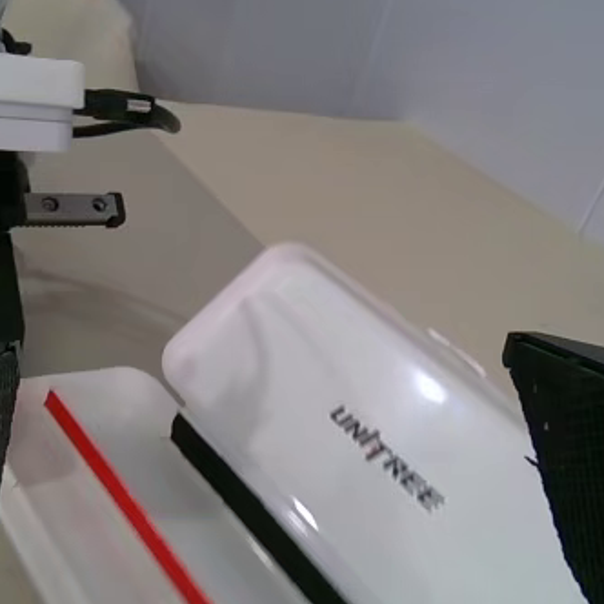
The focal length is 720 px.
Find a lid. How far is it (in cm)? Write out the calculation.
Location: (372, 437)
Edges: (322, 567), (507, 403)
Size in the image = √((507 - 322)² + (567 - 403)²) = 247 px
True size ≈ 8.2 cm
Depth = focal length · true size / size in the image = 720 · 8.2 / 247 = 23.9 cm
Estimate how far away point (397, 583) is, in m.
0.229
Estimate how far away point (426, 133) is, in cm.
83.4
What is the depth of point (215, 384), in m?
0.296
